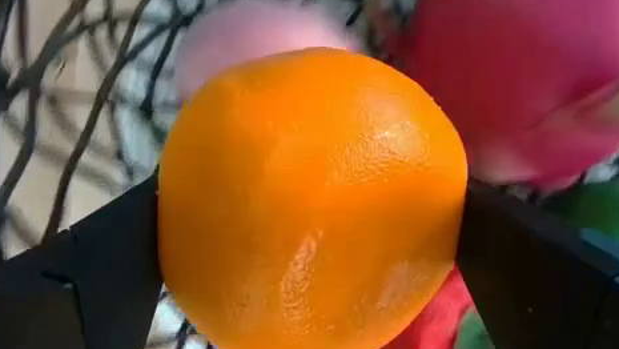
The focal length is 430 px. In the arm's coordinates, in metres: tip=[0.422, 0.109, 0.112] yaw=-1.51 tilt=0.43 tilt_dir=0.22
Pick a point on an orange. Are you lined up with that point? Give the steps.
Orange: at (309, 200)
Going straight down, the gripper lands at: (321, 202)
Error right in the image ~ -0.004 m
Error up in the image ~ 0.004 m
Image right, in the arm's axes = (cos(yaw), sin(yaw)) = (cos(-1.51), sin(-1.51)) = (0.061, -0.998)
Image up, in the arm's axes = (-sin(yaw), cos(yaw)) = (0.998, 0.061)
Move = error right * image right + error up * image up = -0.004 * (0.061, -0.998) + 0.004 * (0.998, 0.061) = (0.004, 0.004) m
New position = tip + move = (0.422, 0.109) + (0.004, 0.004) = (0.426, 0.113) m
Length of the move = sqrt(0.004**2 + 0.004**2) = 0.006 m
Lined up (within 0.02 m)? 0.006 < 0.02, so yes
